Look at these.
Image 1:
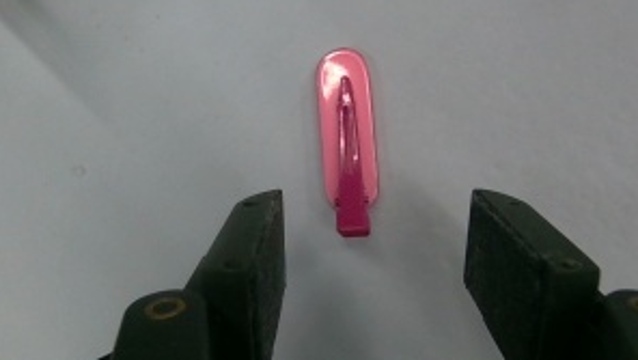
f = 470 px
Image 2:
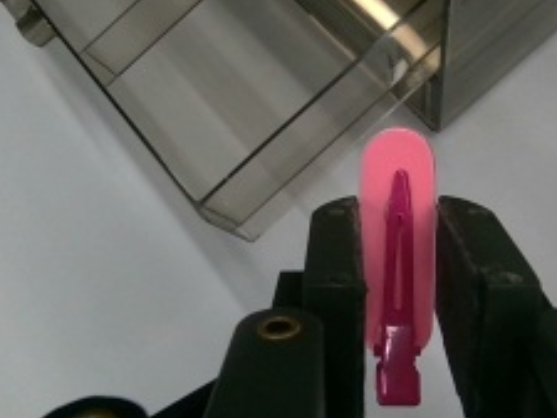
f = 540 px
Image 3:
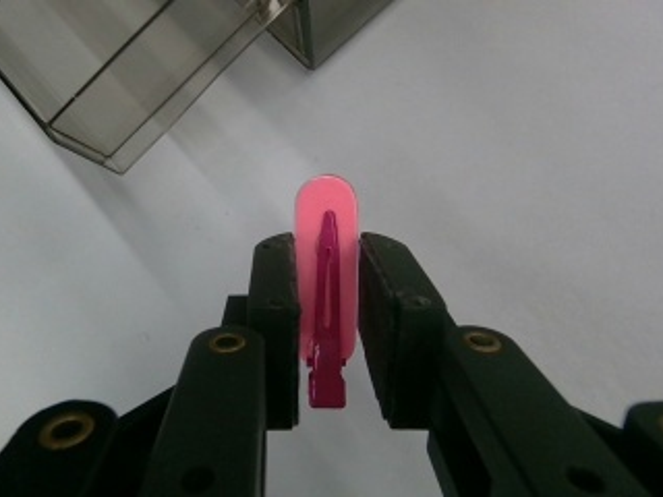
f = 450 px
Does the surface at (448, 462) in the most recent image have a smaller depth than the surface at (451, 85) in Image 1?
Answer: Yes.
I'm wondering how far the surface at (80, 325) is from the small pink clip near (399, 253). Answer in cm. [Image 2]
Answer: 15.2
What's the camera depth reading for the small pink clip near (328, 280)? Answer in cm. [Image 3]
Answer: 8.8
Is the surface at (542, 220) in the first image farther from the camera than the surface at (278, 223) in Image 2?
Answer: No.
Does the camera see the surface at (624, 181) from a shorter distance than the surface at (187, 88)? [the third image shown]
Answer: No.
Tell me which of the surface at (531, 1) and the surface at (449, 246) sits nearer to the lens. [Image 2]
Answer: surface at (449, 246)
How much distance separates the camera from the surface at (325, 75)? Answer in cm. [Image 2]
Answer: 20.7
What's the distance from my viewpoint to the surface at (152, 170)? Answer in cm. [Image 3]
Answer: 16.1
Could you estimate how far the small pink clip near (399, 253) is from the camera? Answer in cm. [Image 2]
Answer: 8.7
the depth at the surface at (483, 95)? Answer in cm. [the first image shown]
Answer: 13.0
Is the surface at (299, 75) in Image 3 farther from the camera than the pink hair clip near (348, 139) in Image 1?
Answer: Yes.
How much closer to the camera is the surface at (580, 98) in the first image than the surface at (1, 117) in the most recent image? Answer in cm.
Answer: 4.1
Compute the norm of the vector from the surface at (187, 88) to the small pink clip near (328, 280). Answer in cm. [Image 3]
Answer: 8.0
